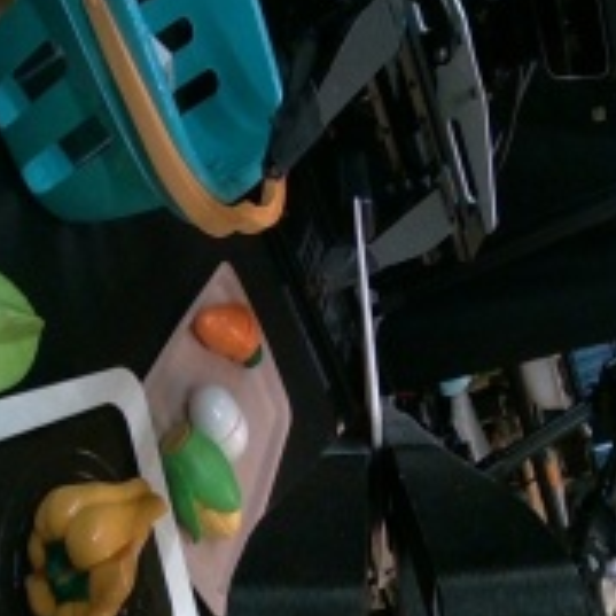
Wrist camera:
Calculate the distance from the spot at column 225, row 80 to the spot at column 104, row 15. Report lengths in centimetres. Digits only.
18.7
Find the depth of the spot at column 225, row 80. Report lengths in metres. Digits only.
0.447
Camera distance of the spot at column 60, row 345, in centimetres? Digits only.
35.6
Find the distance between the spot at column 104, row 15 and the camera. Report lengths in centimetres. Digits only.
26.6
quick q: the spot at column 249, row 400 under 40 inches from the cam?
Yes.
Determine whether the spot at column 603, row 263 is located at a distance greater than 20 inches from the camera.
Yes.
